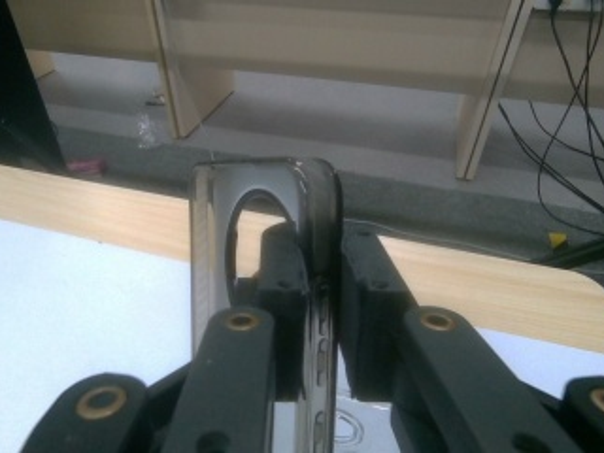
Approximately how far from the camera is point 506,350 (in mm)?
271

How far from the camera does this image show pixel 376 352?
7.7 centimetres

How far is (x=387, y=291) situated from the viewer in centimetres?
7.5

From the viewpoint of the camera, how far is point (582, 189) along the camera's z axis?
156.9 centimetres

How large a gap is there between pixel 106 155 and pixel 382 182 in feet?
3.707

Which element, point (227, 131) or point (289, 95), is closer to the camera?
point (227, 131)

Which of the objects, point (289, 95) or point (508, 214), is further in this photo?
point (289, 95)

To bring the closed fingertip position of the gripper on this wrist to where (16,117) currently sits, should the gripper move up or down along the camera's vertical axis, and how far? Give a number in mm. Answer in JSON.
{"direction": "up", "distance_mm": 350}

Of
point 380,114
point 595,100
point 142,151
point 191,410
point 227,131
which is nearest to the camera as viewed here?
point 191,410

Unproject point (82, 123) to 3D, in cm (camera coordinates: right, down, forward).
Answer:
(-104.4, -48.9, 188.3)

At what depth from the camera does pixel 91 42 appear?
160.5 cm

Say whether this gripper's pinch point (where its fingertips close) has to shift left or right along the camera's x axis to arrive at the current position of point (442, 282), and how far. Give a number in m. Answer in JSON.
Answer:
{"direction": "right", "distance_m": 0.105}

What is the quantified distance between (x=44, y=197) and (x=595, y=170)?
1.886 meters

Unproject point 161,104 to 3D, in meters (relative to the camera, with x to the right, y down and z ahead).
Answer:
(-0.713, -0.617, 2.037)

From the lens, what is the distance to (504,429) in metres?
0.048

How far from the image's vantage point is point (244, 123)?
1910 mm

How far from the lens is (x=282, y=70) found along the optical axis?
5.017 ft

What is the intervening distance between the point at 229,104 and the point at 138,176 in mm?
708

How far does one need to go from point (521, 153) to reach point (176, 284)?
180.1cm

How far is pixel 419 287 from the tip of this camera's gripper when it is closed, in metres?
0.224

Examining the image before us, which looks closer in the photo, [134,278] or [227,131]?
[134,278]

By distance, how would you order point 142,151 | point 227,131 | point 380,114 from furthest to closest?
point 380,114, point 227,131, point 142,151

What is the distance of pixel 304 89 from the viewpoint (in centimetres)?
222.8

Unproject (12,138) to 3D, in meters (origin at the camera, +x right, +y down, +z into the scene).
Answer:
(-0.946, -0.287, 1.278)

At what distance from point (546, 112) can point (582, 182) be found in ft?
1.182

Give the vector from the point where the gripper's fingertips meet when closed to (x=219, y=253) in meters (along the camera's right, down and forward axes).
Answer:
(-0.029, 0.002, 0.023)

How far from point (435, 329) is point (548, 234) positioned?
1.534 m
